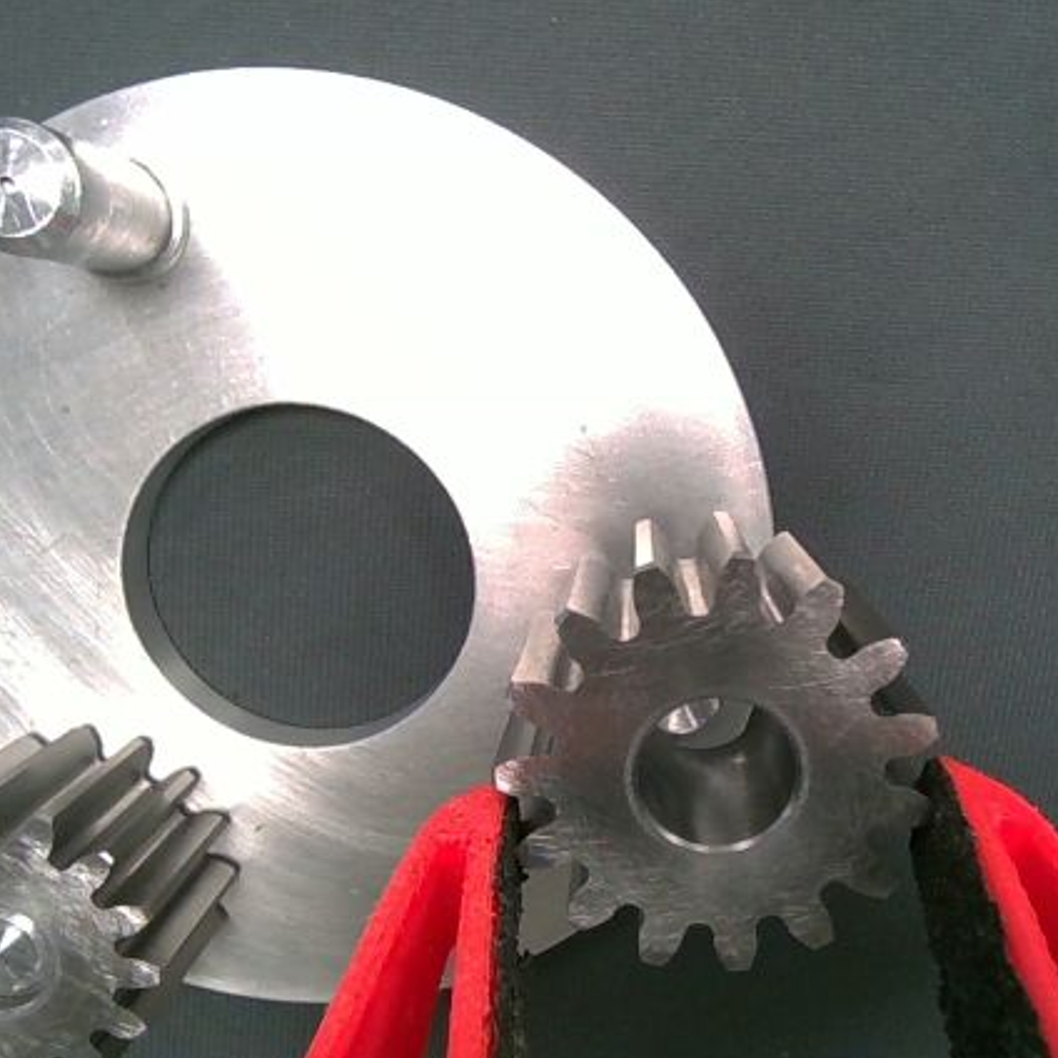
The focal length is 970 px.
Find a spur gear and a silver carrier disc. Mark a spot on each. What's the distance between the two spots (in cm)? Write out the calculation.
Spur gear: at (769, 732), depth ≈ 9.4 cm
Silver carrier disc: at (393, 268), depth ≈ 12.8 cm
Gap across the image ≈ 7.2 cm
Depth gap = 12.8 - 9.4 = 3.4 cm
Distance = √(gap across the image² + depth gap²) = √(7.2² + 3.4²) = 8.0 cm
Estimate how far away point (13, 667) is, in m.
0.137
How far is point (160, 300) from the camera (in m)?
0.127
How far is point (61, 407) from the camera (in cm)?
13.0
